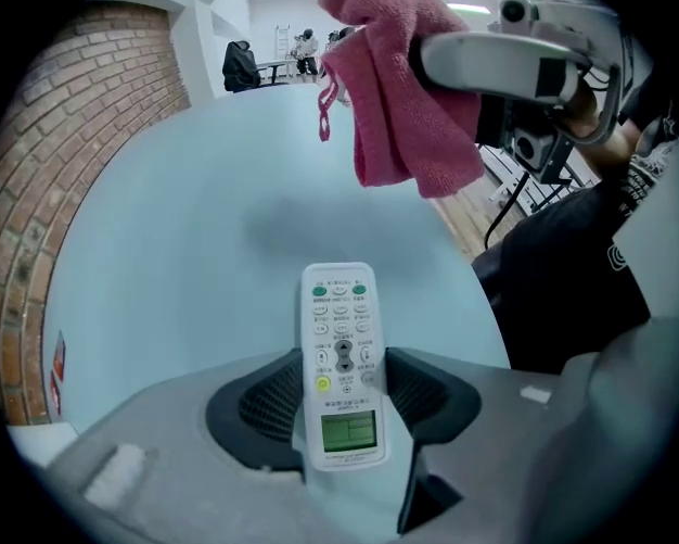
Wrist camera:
Need the closer of the spot at (256, 129) and the white remote control at pixel (342, 321) to the camera. For the spot at (256, 129) versus the white remote control at pixel (342, 321), closer to the camera is the white remote control at pixel (342, 321).
The spot at (431, 211) is further than the spot at (384, 388) by how much (mm)? Measured from the camera, the spot at (431, 211) sits behind the spot at (384, 388) by 83 mm.
What's the depth of the spot at (209, 251) in this frame (mm)? The spot at (209, 251) sits 117 mm from the camera.
Distance from camera: which is greater, the spot at (323, 161) or the spot at (212, 324)? When the spot at (323, 161) and the spot at (212, 324) are compared by camera distance, the farther is the spot at (323, 161).
From this vantage point, how far off is the spot at (342, 134) (mm)? Along the camera's viewing axis, the spot at (342, 134) is 211 mm out.
Kindly provide the distance between the spot at (209, 251) and the white remote control at pixel (342, 321). Answer in mm. The distance from the spot at (209, 251) to the white remote control at pixel (342, 321) is 123 mm.
